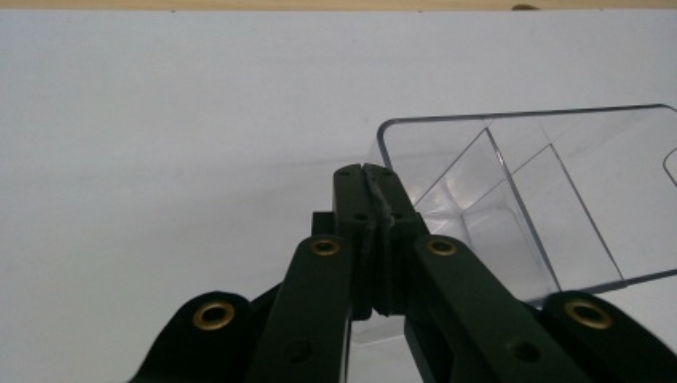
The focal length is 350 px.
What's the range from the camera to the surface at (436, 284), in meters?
0.065 meters
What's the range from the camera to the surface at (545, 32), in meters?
0.318 meters
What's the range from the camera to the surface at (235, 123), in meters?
0.219 meters
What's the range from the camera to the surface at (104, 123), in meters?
0.204 meters
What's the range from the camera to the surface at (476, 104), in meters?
0.263 meters
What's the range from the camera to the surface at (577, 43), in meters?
0.320 meters
